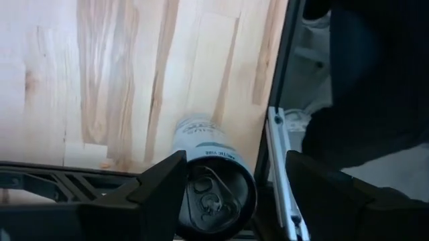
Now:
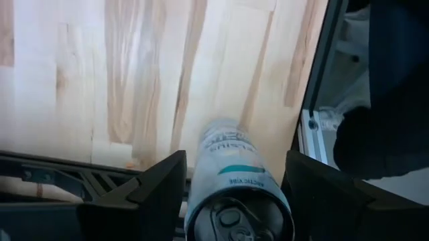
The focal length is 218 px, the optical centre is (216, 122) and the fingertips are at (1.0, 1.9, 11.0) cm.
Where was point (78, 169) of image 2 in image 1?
[49, 171]
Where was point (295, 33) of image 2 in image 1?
[259, 36]
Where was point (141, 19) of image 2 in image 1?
[114, 21]
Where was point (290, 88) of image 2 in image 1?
[257, 87]
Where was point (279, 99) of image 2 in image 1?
[247, 97]
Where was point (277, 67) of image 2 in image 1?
[244, 69]
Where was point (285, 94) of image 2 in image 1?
[252, 92]
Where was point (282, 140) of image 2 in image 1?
[251, 134]
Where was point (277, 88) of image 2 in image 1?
[245, 86]
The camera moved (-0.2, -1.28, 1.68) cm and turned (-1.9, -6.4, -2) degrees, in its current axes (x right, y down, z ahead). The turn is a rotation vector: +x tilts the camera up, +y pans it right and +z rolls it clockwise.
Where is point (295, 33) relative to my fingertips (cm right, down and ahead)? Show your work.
Same point in image 1: (259, 36)
Lens distortion: small
Without the rotation = (259, 36) rotated by (1.9, 6.4, 2) degrees = (289, 27)
Disparity in x = 289 - 295 = -6 px, too small to triangulate
Depth ~ 26.0 cm
Right of the camera ~ 9.5 cm
Down from the camera ~ -10.8 cm
Offset = (right, down, depth) - fingertips = (9.5, -10.8, 26.0) - (1.0, 1.9, 11.0) = (8.5, -12.7, 15.0) cm
If I closed now, would that point be between the fingertips? no
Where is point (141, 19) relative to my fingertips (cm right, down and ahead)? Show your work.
Same point in image 1: (114, 21)
Lens distortion: small
Without the rotation = (114, 21) rotated by (1.9, 6.4, 2) degrees = (145, 14)
Disparity in y = 14 - 19 = -5 px, too small to triangulate
Depth ~ 25.0 cm
Right of the camera ~ -8.8 cm
Down from the camera ~ -12.0 cm
Offset = (right, down, depth) - fingertips = (-8.8, -12.0, 25.0) - (1.0, 1.9, 11.0) = (-9.8, -13.9, 14.0) cm
If I closed now, would that point be between the fingertips? no
